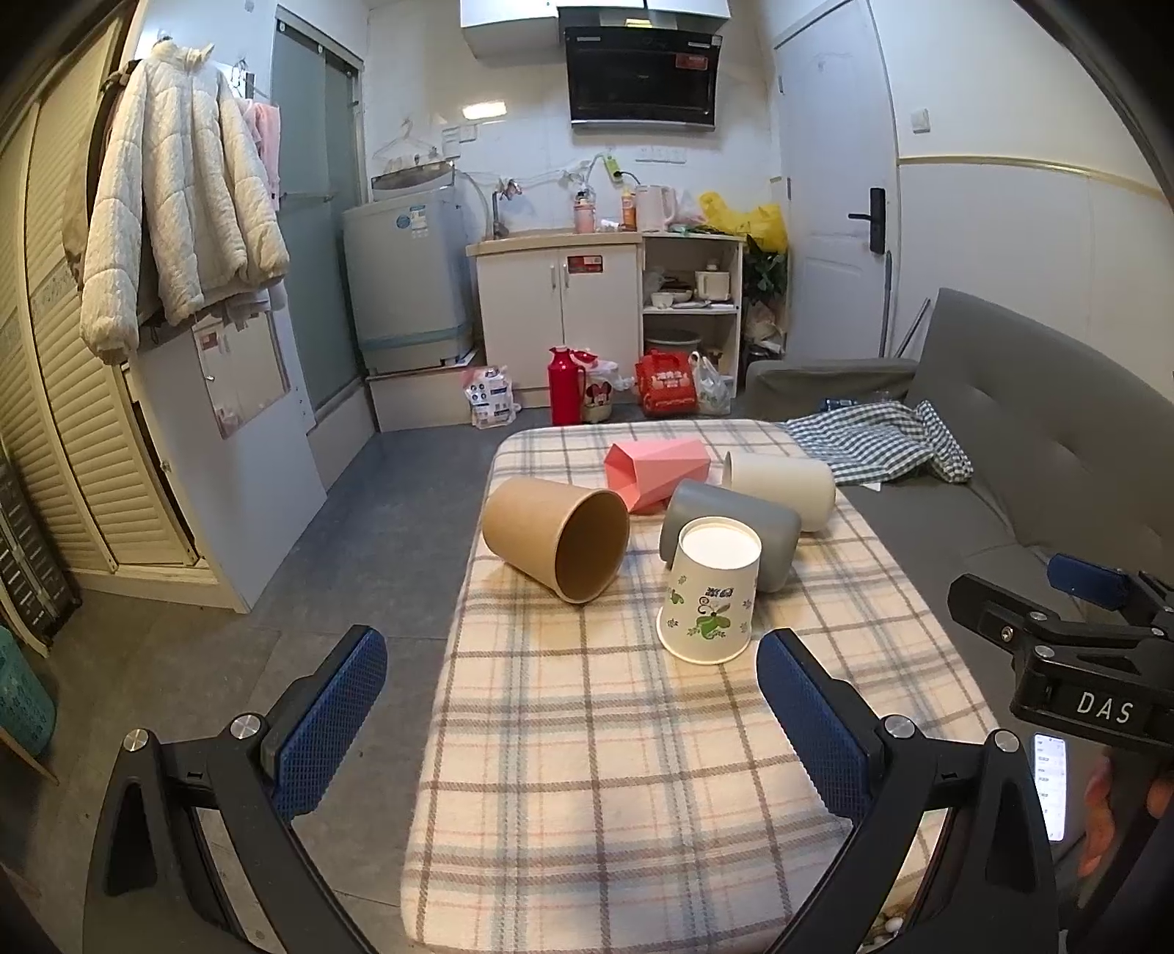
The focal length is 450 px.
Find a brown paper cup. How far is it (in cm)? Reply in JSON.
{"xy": [558, 538], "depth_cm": 30.1}
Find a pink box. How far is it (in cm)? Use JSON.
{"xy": [657, 470], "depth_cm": 42.5}
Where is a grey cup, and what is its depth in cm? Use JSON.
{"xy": [775, 541], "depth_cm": 30.7}
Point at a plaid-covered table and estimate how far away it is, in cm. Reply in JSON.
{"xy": [624, 771], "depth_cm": 22.8}
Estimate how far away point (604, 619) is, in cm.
33.3
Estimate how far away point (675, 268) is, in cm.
197.1
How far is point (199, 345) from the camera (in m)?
0.819
